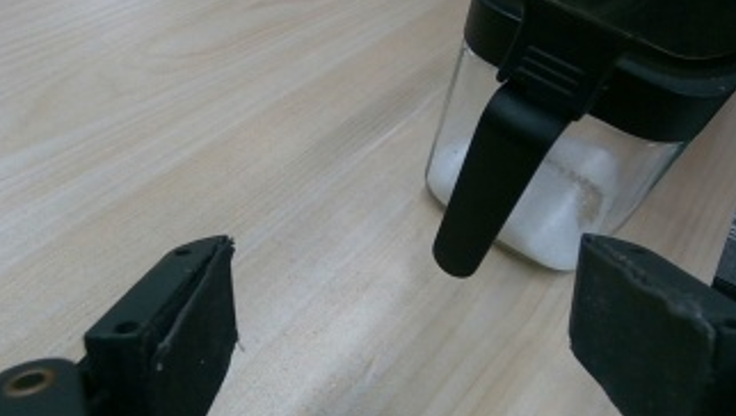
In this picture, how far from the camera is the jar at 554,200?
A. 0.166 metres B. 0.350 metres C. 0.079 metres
A
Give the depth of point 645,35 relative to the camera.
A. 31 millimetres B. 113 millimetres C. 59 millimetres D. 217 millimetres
B
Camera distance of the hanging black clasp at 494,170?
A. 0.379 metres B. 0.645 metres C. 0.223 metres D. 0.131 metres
D
